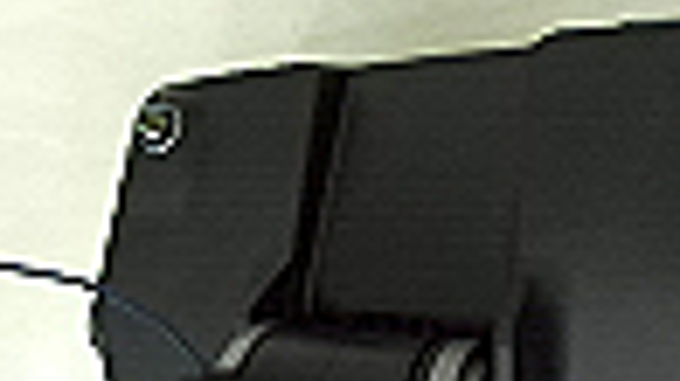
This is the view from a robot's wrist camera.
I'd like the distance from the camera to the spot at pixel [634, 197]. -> 405 mm
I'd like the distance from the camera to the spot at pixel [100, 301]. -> 630 mm
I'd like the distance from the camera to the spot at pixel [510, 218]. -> 468 mm
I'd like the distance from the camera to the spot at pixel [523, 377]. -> 406 mm
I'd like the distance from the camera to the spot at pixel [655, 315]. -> 387 mm
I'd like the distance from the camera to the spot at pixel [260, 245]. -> 552 mm
